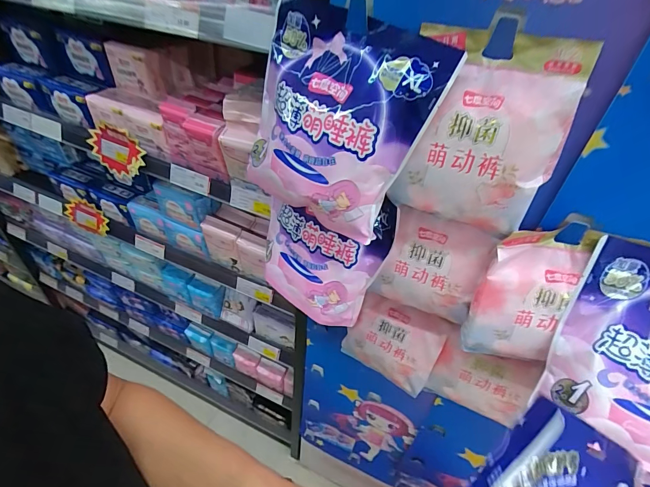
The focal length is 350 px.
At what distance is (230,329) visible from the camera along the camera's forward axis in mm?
984

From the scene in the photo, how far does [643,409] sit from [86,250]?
1.311 meters

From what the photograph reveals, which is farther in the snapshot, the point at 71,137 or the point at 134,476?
the point at 71,137

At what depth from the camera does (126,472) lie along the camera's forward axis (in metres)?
0.292

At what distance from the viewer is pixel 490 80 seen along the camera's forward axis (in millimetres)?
343

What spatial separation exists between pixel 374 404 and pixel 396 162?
25.12 inches

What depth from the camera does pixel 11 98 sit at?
0.766 metres

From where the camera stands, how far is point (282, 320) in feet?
2.906

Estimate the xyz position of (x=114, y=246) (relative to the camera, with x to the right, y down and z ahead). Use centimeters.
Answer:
(-59.8, 0.9, 99.0)

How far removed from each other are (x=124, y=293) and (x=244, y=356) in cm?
46.3

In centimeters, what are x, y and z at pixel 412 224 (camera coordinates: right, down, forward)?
(11.8, -2.6, 47.1)

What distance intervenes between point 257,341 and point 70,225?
702 millimetres

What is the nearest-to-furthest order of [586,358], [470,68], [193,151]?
[470,68]
[586,358]
[193,151]

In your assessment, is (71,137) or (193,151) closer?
(193,151)

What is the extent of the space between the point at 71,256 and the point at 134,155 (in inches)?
26.63

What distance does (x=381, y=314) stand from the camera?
1.919ft

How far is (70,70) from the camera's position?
0.756m

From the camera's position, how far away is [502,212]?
1.240 feet

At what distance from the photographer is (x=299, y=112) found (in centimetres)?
42.1

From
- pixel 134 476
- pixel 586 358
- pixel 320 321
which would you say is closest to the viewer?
pixel 134 476

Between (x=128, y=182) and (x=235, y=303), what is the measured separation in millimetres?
421

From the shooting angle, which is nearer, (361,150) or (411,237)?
(361,150)

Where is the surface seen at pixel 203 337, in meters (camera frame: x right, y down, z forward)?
(-0.388, 0.302, 1.117)
